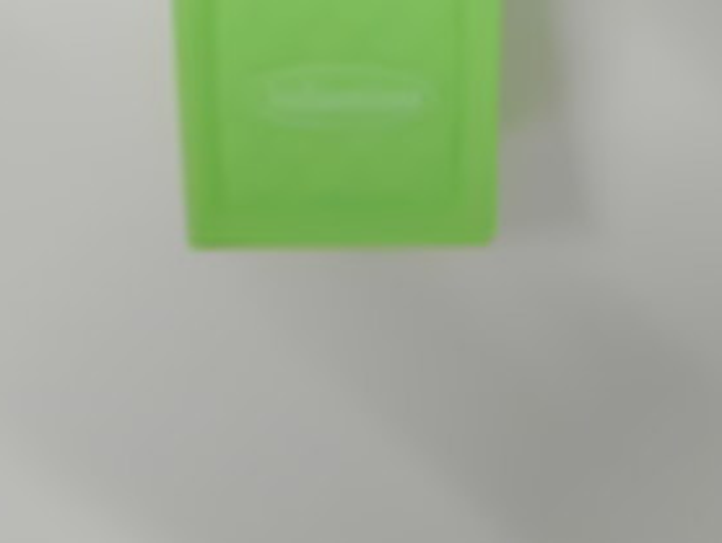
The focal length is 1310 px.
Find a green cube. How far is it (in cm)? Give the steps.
Location: (336, 19)
Endpoints: (180, 70), (497, 70)
Size in the image = 497 − 180 = 317 px
True size ≈ 5.3 cm
Depth = focal length × true size / size in the image = 1310 × 5.3 / 317 = 21.9 cm
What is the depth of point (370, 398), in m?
0.292
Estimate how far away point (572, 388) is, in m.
0.292
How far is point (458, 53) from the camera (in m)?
0.218
